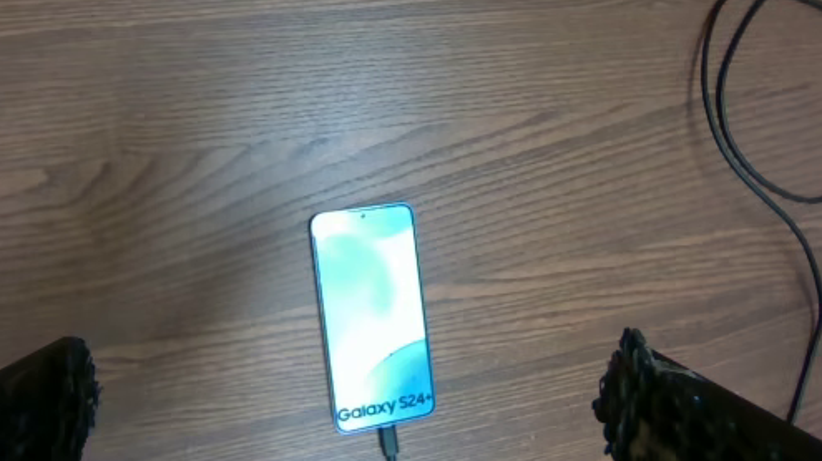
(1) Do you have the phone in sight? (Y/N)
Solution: Y
